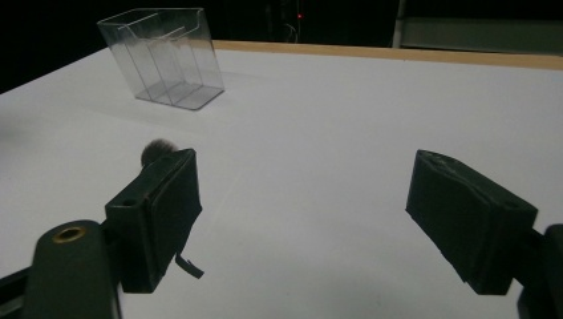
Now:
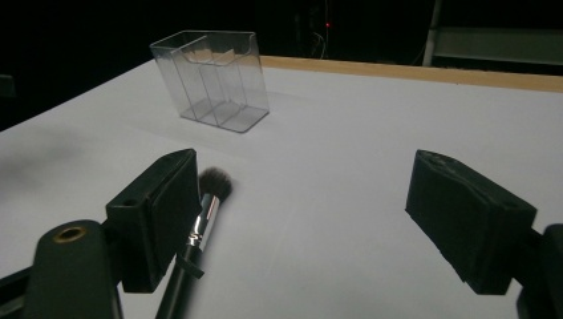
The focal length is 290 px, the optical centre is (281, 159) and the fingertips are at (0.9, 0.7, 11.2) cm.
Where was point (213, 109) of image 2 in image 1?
[167, 90]
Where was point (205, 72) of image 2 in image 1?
[154, 48]
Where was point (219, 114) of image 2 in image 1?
[174, 95]
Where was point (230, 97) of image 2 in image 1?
[184, 77]
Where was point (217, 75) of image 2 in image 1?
[167, 51]
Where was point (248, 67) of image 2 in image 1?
[199, 42]
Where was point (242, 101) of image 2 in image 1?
[197, 81]
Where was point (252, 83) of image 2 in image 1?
[206, 60]
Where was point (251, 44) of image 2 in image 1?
[199, 19]
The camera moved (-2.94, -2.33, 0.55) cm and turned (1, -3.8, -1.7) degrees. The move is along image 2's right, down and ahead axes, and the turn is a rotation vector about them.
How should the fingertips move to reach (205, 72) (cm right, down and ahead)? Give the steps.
Same point in image 1: (154, 48)
Lens distortion: small
Without the rotation = (154, 48) rotated by (-1, 3.8, 1.7) degrees = (180, 53)
Parallax in x = 180 − 205 = -25 px
Pixels from centre = 180 − 281 = -101 px
Depth = (focal length × move right − pixels from centre × move ahead) / parallax = (290 × (-2.94) − (-101) × 0.55) / (-25) = (-852.6 − (-55.55)) / (-25) = -797.05 / (-25) = 31.9 cm
Right of the camera = (x − centre x) × depth / focal length = (205 − 281) × 31.9 / 290 = -8.4 cm
Down from the camera = (y − centre y) × depth / focal length = (72 − 159) × 31.9 / 290 = -9.6 cm
From the fingertips = (right, down, depth) − fingertips = (-8.4, -9.6, 31.9) − (0.9, 0.7, 11.2) = (-9.3, -10.3, 20.7) cm
Between the fingers? no
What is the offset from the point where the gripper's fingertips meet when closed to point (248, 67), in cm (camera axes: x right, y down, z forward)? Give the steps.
Same point in image 1: (199, 42)
Lens distortion: small
Without the rotation = (199, 42) rotated by (-1, 3.8, 1.7) degrees = (223, 48)
Parallax in x = 223 − 248 = -25 px
Pixels from centre = 223 − 281 = -58 px
Depth = (focal length × move right − pixels from centre × move ahead) / parallax = (290 × (-2.94) − (-58) × 0.55) / (-25) = (-852.6 − (-31.9)) / (-25) = -820.7 / (-25) = 32.8 cm
Right of the camera ≈ -3.6 cm
Down from the camera ≈ -10.5 cm
From the fingertips = (right, down, depth) − fingertips = (-3.6, -10.5, 32.8) − (0.9, 0.7, 11.2) = (-4.5, -11.2, 21.6) cm
Between the fingers? no
